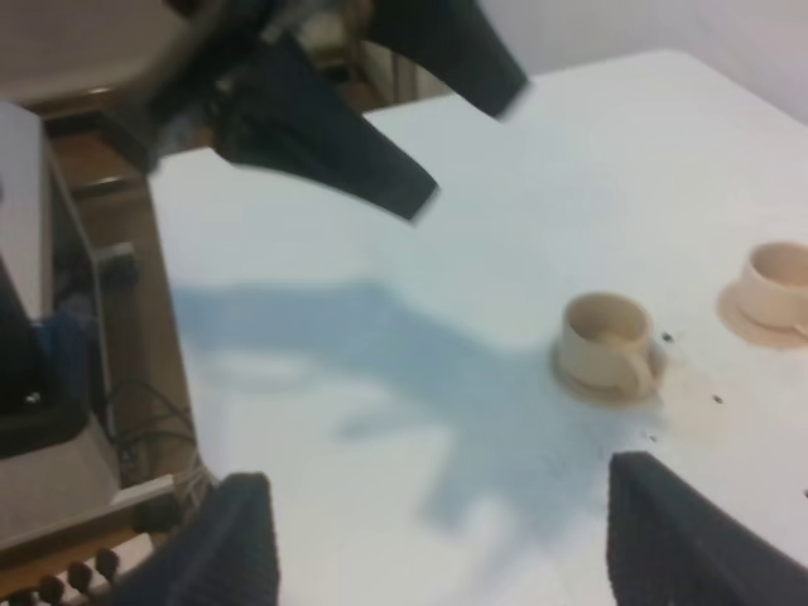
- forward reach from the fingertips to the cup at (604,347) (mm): 311
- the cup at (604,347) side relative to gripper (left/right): right
